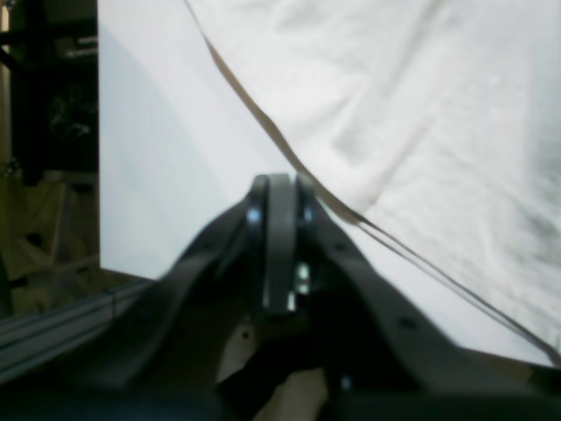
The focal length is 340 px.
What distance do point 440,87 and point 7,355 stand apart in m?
0.555

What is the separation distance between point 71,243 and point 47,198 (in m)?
0.233

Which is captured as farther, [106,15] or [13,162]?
[13,162]

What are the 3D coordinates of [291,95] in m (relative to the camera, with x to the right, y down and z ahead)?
(0.007, -0.068, 0.198)

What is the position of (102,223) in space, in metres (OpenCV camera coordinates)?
(-0.147, 0.011, 0.273)

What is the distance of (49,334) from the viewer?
0.468 metres

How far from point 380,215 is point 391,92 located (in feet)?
0.213

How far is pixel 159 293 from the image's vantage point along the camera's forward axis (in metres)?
0.070

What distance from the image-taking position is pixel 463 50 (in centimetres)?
16.2

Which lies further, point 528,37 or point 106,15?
point 106,15

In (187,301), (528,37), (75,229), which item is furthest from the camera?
(75,229)

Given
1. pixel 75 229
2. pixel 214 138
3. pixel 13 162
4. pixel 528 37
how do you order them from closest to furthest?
pixel 528 37
pixel 214 138
pixel 13 162
pixel 75 229

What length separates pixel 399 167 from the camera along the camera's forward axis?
0.582 feet

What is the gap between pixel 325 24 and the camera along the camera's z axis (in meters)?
0.188

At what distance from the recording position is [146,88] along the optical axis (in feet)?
0.802

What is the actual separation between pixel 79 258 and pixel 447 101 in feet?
4.662

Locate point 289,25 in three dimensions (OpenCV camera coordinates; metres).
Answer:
(0.005, -0.108, 0.196)

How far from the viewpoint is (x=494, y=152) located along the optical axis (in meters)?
0.161

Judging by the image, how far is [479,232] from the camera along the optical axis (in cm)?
16.6

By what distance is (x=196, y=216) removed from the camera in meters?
0.234

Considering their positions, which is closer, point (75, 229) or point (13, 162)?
point (13, 162)

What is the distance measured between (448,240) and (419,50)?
9.7cm

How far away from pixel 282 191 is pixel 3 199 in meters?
1.762
